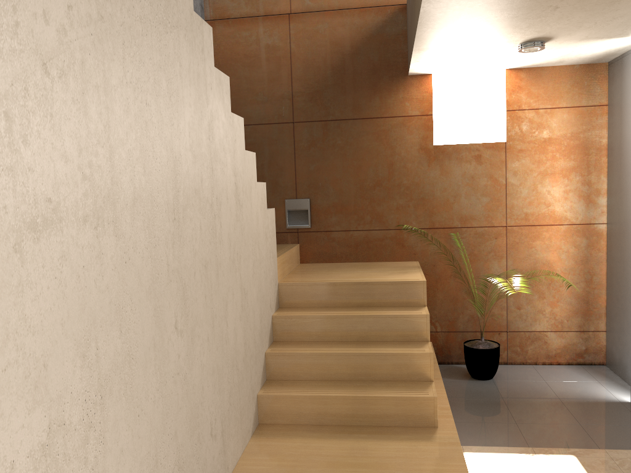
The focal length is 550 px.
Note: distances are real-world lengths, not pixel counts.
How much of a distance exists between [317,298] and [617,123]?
2.74 meters

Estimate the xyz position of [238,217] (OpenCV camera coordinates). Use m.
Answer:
(-0.42, -0.10, 2.94)

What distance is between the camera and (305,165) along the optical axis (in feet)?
15.9

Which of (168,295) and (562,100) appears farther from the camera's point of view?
(562,100)

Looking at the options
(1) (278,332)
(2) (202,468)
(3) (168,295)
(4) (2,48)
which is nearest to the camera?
(4) (2,48)

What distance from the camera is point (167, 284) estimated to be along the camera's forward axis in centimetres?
198

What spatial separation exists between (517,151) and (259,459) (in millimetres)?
3257

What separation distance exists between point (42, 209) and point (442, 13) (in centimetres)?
248

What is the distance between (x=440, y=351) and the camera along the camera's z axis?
483 cm

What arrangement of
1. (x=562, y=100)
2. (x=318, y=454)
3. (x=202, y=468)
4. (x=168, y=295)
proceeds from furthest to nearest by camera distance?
(x=562, y=100), (x=318, y=454), (x=202, y=468), (x=168, y=295)

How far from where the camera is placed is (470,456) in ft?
10.3

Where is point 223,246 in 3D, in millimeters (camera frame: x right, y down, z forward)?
(-448, 50, 2673)

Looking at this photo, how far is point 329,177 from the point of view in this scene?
482 cm

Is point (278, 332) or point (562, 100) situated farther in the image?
point (562, 100)

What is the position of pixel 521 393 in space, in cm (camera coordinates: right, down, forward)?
(155, 118, 412)

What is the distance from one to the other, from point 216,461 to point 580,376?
10.6 feet

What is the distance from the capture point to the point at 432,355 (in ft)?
10.9

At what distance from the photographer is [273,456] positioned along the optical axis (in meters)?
2.86

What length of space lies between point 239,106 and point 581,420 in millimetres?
3629

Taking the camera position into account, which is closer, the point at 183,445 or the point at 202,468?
the point at 183,445

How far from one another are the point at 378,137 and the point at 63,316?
12.3 ft

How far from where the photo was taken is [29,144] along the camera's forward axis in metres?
1.24

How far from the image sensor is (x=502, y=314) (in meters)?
4.73
